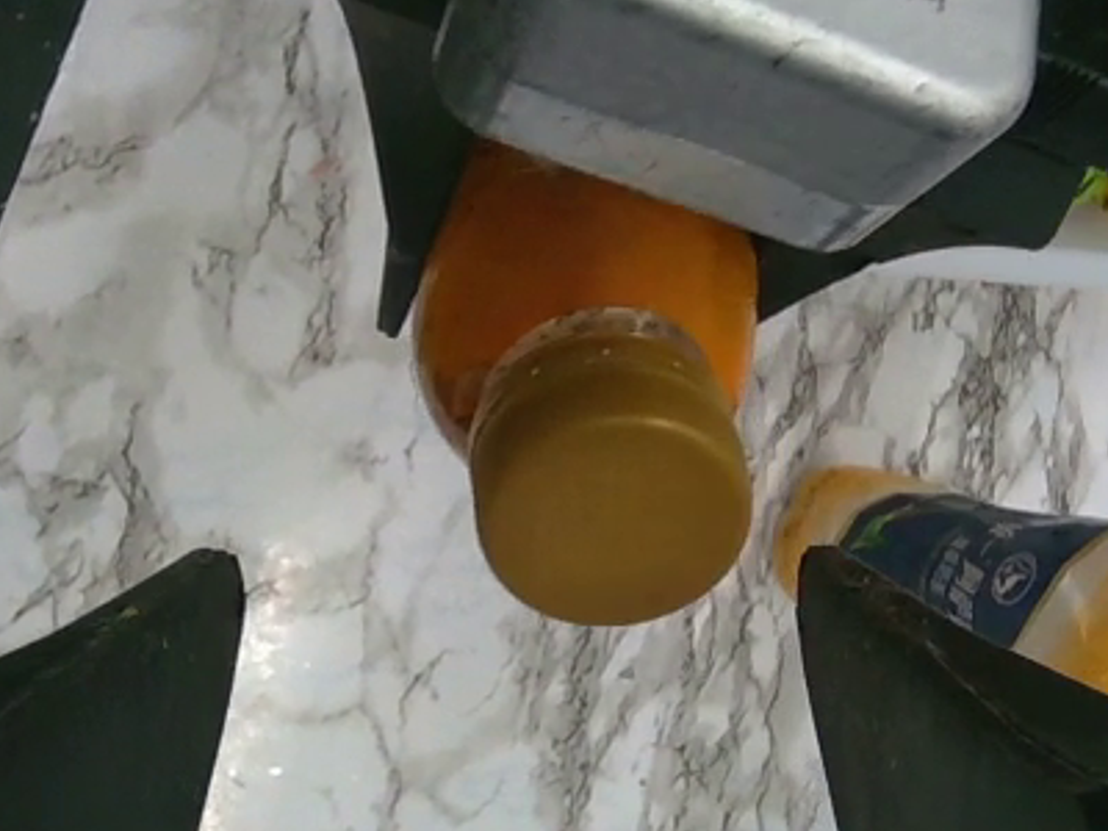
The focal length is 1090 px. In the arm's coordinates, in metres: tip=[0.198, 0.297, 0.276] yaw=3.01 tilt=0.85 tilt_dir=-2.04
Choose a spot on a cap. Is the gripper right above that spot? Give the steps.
Cap: pixel (610, 469)
Going straight down, the gripper lands at: (504, 569)
Offset right in the image ≈ 0.012 m
Offset up in the image ≈ 0.015 m
Image right, in the arm's axes = (cos(yaw), sin(yaw)) = (cos(3.01), sin(3.01)) = (-0.991, 0.131)
Image up, in the arm's axes = (-sin(yaw), cos(yaw)) = (-0.131, -0.991)
Move = offset right · image right + offset up · image up = 0.012 · (-0.991, 0.131) + 0.015 · (-0.131, -0.991) = (-0.014, -0.013) m
Goal = tip + move = (0.198, 0.297) + (-0.014, -0.013) = (0.184, 0.284) m
Length of the move = √((-0.014)² + (-0.013)²) = 0.019 m
Lined up (within 0.02 m)? 0.019 < 0.02, so yes
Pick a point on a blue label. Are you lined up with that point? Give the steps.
Blue label: pixel (979, 563)
Going straight down, the gripper lands at: (504, 569)
Offset right in the image ≈ 0.202 m
Offset up in the image ≈ -0.040 m
Image right, in the arm's axes = (cos(yaw), sin(yaw)) = (cos(3.01), sin(3.01)) = (-0.991, 0.131)
Image up, in the arm's axes = (-sin(yaw), cos(yaw)) = (-0.131, -0.991)
Move = offset right · image right + offset up · image up = 0.202 · (-0.991, 0.131) + (-0.040) · (-0.131, -0.991) = (-0.195, 0.066) m
Goal = tip + move = (0.198, 0.297) + (-0.195, 0.066) = (0.003, 0.363) m
Length of the move = √((-0.195)² + 0.066²) = 0.206 m
Lined up (within 0.02 m)? 0.206 ≥ 0.02, so no
